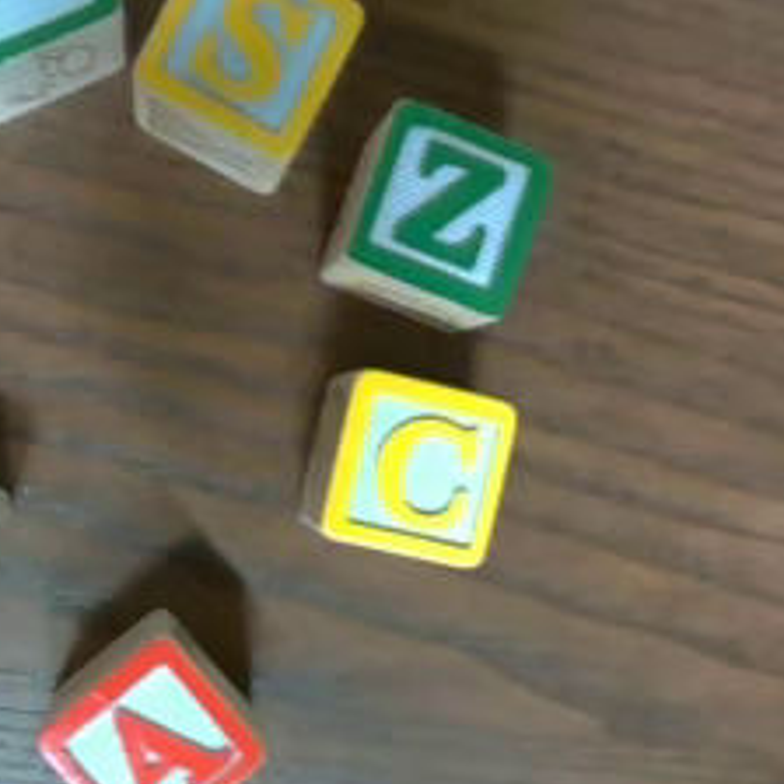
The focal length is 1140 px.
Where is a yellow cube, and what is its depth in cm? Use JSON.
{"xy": [414, 439], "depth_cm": 19.8}
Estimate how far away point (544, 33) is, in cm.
22.5
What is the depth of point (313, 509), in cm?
21.2
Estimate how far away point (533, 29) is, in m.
0.23
